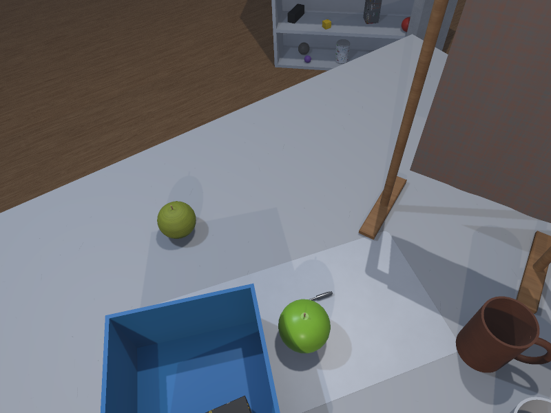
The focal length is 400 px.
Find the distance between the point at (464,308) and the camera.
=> About 25.1 in.
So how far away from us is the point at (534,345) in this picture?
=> About 23.5 in.
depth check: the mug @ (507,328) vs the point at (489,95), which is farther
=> The mug @ (507,328).
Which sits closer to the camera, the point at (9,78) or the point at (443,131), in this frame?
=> The point at (443,131).
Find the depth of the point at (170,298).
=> About 26.3 in.
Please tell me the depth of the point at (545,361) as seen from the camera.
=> About 20.9 in.
